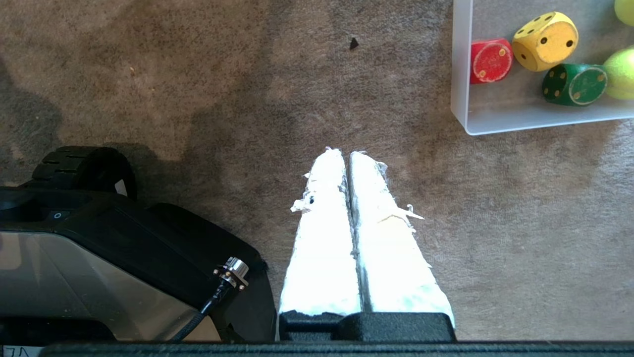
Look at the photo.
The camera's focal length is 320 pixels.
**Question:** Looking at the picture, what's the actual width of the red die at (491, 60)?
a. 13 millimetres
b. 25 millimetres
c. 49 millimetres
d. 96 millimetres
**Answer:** c

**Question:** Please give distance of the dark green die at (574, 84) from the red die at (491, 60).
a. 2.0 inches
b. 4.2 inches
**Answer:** b

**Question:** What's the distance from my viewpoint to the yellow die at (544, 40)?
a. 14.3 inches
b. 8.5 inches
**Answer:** a

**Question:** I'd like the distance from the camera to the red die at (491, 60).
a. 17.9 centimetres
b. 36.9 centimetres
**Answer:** b

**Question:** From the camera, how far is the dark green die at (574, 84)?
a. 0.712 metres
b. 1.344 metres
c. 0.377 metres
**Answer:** c

